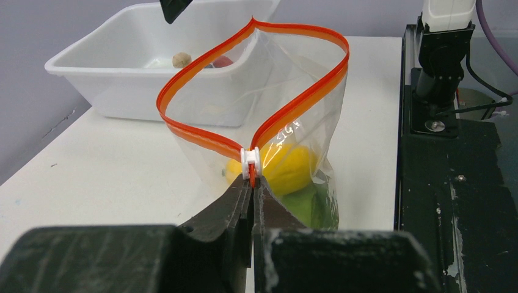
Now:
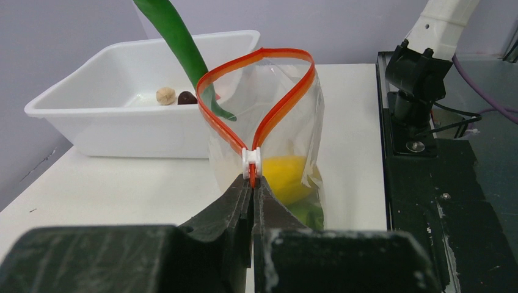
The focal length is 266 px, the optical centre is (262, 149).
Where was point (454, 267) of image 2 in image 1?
[460, 248]
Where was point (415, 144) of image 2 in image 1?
[434, 123]
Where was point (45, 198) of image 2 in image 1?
[65, 154]
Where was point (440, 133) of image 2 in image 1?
[464, 114]
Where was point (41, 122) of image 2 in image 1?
[61, 82]
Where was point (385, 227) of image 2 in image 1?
[392, 205]
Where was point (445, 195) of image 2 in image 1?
[460, 177]
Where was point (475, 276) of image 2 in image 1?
[481, 258]
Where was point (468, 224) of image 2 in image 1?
[481, 207]
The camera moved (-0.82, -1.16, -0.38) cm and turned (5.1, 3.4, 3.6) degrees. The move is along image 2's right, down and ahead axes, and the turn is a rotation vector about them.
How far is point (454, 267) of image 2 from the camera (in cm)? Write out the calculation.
Same point in image 1: (460, 248)
Lens distortion: small
With the camera's turn undone = (460, 248) rotated by (-5.1, -3.4, -3.6) degrees = (449, 259)
Shift in y = 259 - 267 = -8 px, too small to triangulate
Depth by eye ≈ 32.3 cm
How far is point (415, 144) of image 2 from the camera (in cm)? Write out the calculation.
Same point in image 1: (434, 123)
Lens distortion: small
With the camera's turn undone = (434, 123) rotated by (-5.1, -3.4, -3.6) degrees = (410, 137)
Shift in y = 137 - 144 = -7 px, too small to triangulate
Depth by eye ≈ 47.4 cm
